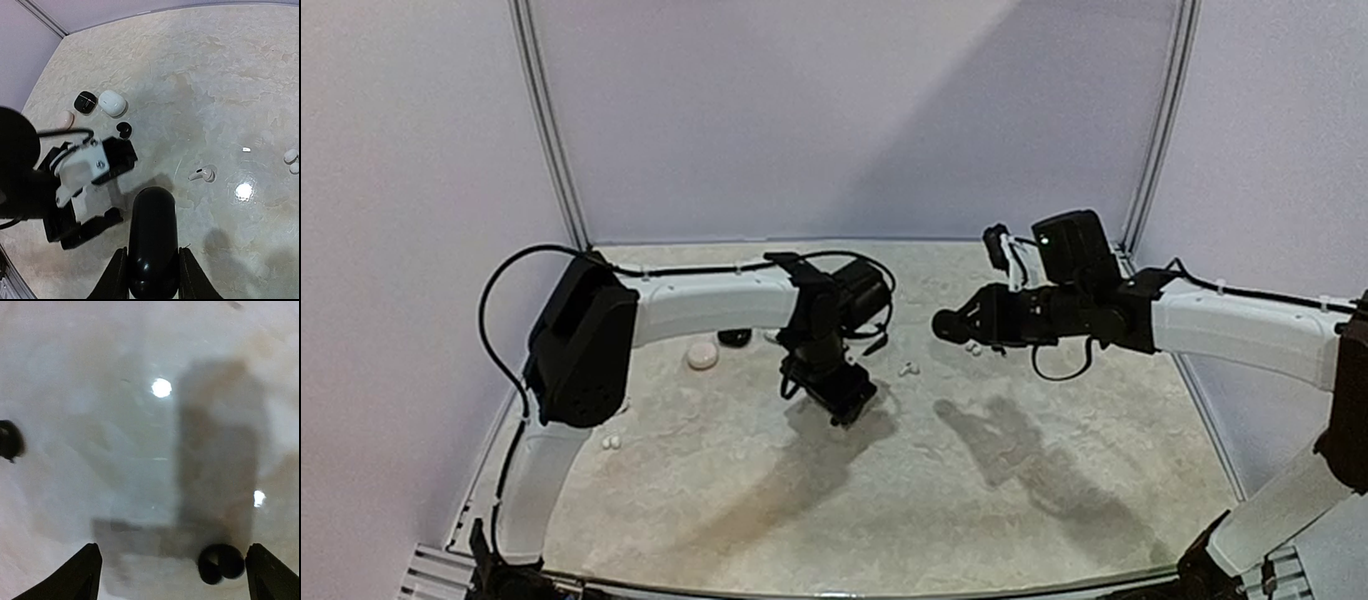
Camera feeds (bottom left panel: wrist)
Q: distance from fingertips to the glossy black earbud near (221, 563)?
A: My estimate: 27 mm.
